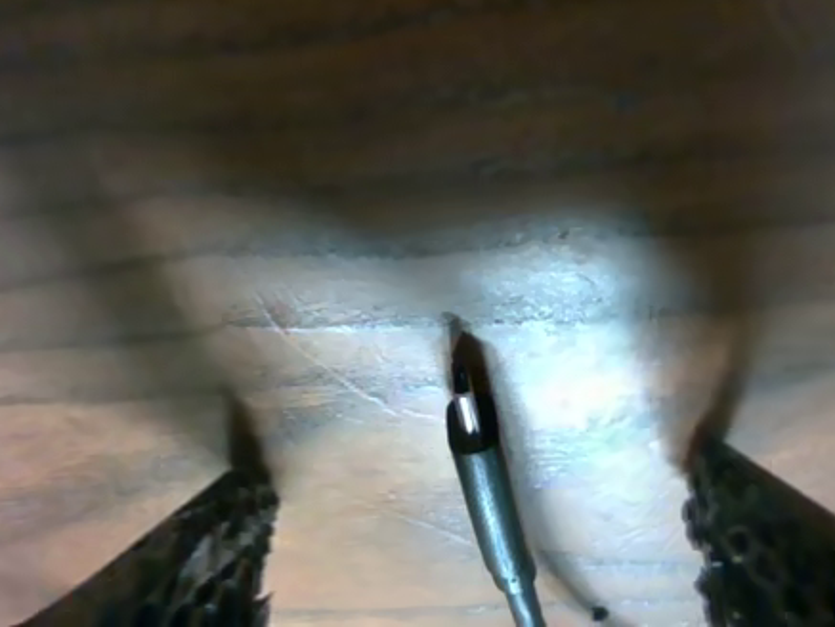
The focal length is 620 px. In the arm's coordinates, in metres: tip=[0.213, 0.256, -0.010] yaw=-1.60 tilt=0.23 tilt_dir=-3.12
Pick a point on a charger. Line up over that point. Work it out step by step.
Charger: at (480, 455)
Where the gripper would land: (459, 486)
Gap right in the image: about 0.002 m
Gap up in the image: about 0.021 m
Image right, in the arm's axes = (cos(yaw), sin(yaw)) = (cos(-1.60), sin(-1.60)) = (-0.029, -1.000)
Image up, in the arm's axes = (-sin(yaw), cos(yaw)) = (1.000, -0.029)
Move = gap right * image right + gap up * image up = 0.002 * (-0.029, -1.000) + 0.021 * (1.000, -0.029) = (0.021, -0.003) m
Target = tip + move = (0.213, 0.256) + (0.021, -0.003) = (0.234, 0.253) m
Length of the move = sqrt(0.021^2 + (-0.003)^2) = 0.021 m
Lined up already (within 0.02 m)? 0.021 >= 0.02, so no
